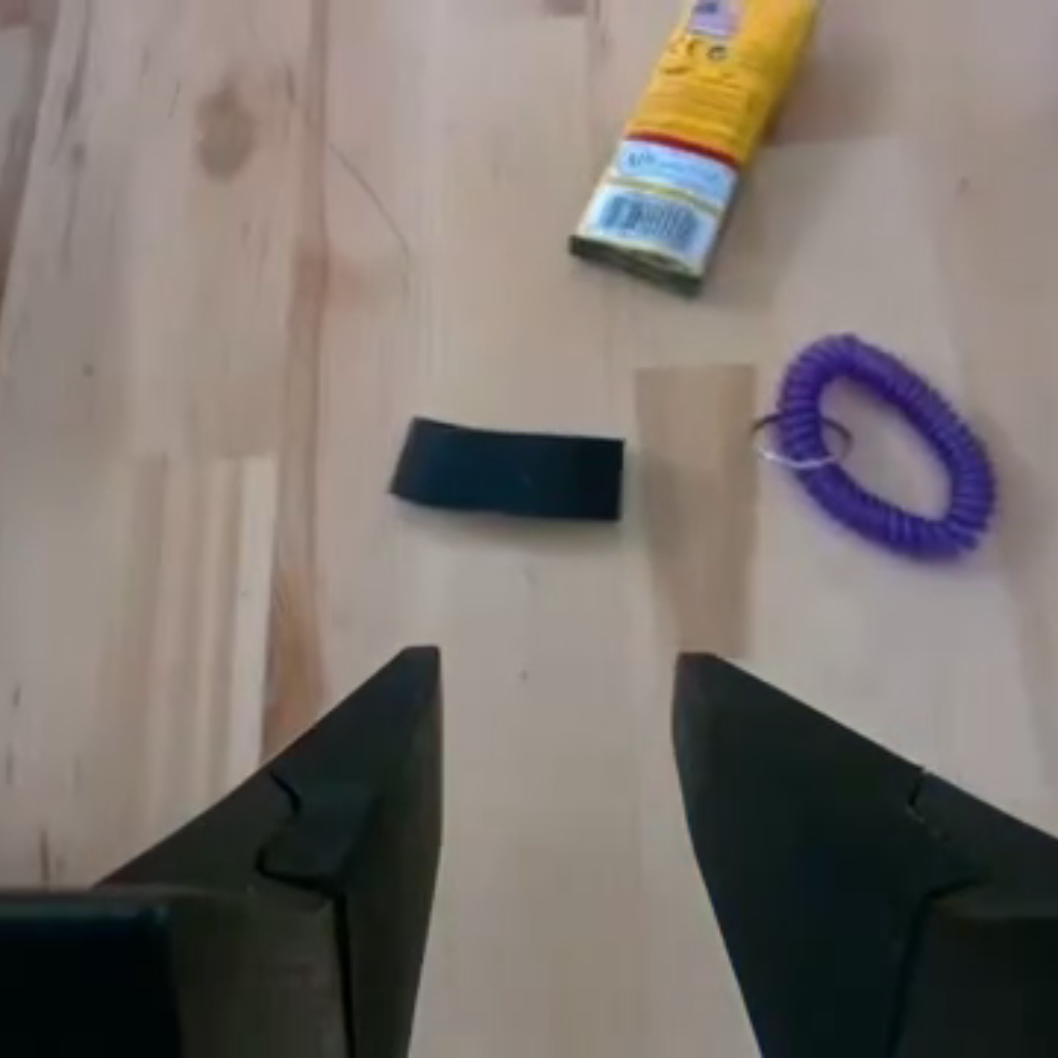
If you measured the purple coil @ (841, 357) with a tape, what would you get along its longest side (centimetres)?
About 6.0 centimetres

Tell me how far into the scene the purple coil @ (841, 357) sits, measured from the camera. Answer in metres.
About 0.235 metres

